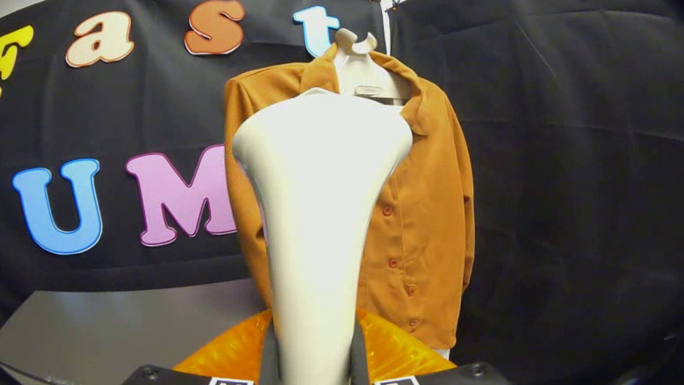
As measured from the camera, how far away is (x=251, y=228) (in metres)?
0.345

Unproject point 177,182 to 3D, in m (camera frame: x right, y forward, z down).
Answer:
(-0.485, 0.754, -0.032)

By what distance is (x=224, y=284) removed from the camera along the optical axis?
46.6 cm

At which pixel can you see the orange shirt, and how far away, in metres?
(425,208), 0.468 metres

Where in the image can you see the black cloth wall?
(584, 165)

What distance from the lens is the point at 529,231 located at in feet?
2.471

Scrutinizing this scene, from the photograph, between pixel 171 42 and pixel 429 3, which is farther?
pixel 429 3

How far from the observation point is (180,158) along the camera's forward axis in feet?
2.475

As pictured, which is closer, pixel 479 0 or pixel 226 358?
pixel 226 358

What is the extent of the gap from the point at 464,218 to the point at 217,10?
107.4cm

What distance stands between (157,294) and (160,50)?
0.816 meters

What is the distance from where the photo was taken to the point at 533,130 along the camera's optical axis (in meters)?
0.730

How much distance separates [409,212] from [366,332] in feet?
1.180

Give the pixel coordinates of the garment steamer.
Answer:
(320, 208)

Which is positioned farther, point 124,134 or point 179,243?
point 179,243

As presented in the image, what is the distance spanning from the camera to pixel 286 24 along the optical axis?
0.918 meters

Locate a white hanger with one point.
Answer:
(359, 69)

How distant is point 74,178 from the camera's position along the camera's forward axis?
1.833 ft

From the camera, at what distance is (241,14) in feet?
2.661

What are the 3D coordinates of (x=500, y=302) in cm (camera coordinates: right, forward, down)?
(56.1, 82.2, 43.9)

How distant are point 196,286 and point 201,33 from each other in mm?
892
